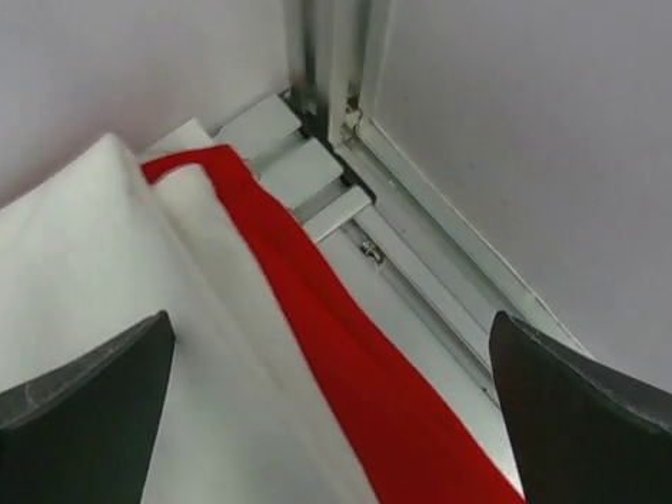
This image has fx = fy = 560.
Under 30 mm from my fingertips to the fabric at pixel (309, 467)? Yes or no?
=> No.
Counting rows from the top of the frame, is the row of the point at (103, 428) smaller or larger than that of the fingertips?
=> Larger.
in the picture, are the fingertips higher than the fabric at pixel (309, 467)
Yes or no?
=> Yes.
